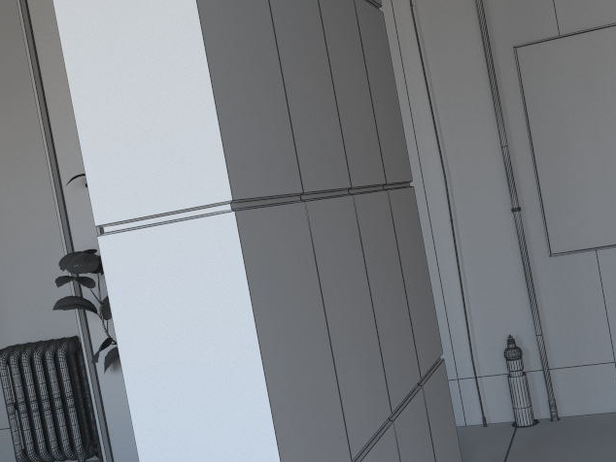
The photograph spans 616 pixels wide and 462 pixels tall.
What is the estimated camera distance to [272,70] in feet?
8.15

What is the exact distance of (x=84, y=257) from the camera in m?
5.29

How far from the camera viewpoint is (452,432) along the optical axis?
3925mm

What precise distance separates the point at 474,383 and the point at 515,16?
2.35m

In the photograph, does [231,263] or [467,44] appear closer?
[231,263]

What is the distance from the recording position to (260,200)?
228 cm

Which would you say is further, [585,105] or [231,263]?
[585,105]

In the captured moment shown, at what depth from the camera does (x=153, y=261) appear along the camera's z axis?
85.4 inches

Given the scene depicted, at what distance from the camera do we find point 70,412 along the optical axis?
6.21 metres

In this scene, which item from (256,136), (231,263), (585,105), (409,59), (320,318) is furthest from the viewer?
(409,59)

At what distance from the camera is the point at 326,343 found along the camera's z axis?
2.54 meters

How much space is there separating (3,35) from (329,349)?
498 centimetres

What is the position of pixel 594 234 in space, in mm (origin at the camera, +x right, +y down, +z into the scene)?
(1764, 21, 5251)

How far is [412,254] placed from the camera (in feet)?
12.3

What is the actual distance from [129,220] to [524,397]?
3.80 m

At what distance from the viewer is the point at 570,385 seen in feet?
17.6

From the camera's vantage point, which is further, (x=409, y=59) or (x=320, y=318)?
(x=409, y=59)

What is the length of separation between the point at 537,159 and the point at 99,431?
10.9 feet

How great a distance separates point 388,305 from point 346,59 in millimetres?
941

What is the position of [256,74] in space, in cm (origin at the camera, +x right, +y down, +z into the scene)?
(-14, -43, 236)

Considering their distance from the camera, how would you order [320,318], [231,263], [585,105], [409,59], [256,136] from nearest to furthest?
[231,263] → [256,136] → [320,318] → [585,105] → [409,59]

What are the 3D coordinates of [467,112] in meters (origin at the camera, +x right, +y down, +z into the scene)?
(1.02, -0.76, 5.46)

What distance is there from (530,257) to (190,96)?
374 centimetres
